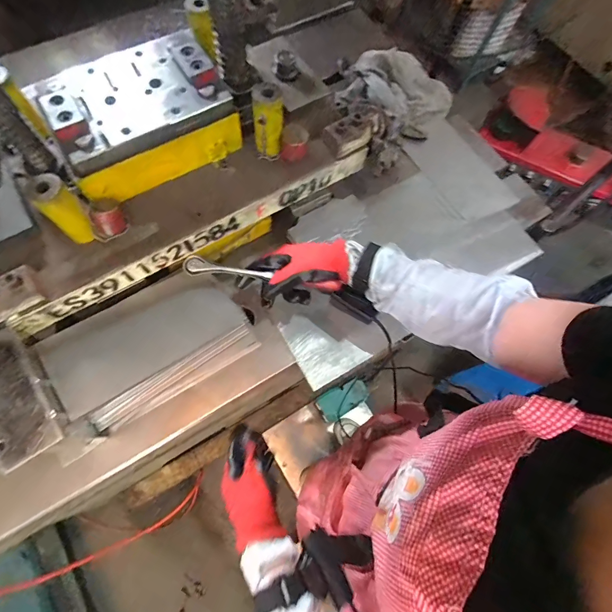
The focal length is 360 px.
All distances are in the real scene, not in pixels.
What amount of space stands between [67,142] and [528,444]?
1.900ft

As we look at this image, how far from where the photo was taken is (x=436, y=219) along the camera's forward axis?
703 mm

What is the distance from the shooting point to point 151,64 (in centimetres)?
49.5

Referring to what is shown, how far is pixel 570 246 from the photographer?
52.09 inches

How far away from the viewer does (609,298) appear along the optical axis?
4.273 feet

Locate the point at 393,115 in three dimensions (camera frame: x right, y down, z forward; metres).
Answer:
(0.172, -0.373, 0.712)

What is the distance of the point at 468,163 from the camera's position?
2.446 ft

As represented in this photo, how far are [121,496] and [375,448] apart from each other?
1.147m

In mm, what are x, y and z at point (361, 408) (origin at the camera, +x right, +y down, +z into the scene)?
(221, 419, 1457)

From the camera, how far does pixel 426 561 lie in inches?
8.92

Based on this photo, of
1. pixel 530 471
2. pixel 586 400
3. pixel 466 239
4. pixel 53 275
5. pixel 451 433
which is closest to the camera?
pixel 530 471

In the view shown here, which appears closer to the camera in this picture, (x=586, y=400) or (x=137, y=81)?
(x=586, y=400)

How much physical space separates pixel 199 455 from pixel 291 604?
0.964 metres

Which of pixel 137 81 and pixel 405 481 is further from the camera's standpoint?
pixel 137 81

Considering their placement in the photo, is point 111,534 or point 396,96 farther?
point 111,534

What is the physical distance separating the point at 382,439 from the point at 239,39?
586 millimetres

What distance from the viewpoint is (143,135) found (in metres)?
0.454

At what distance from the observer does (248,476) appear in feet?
1.384

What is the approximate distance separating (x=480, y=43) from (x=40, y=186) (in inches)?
108.71

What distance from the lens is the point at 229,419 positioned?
1255 millimetres

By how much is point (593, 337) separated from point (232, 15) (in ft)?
1.738

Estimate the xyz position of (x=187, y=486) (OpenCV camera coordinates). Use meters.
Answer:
(-0.478, 0.725, 1.406)

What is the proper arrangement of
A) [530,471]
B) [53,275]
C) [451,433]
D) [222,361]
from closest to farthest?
[530,471] → [451,433] → [53,275] → [222,361]
